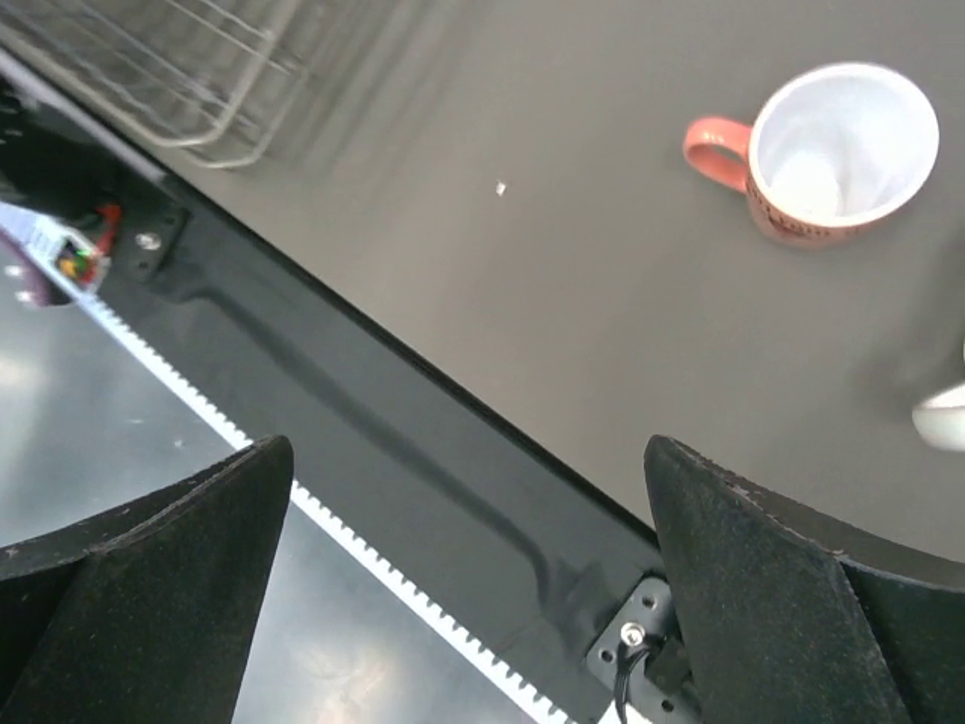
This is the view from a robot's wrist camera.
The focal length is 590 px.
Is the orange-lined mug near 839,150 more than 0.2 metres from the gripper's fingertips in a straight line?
yes

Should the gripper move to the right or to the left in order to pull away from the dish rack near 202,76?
right

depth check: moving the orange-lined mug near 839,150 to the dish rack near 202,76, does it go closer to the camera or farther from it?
farther

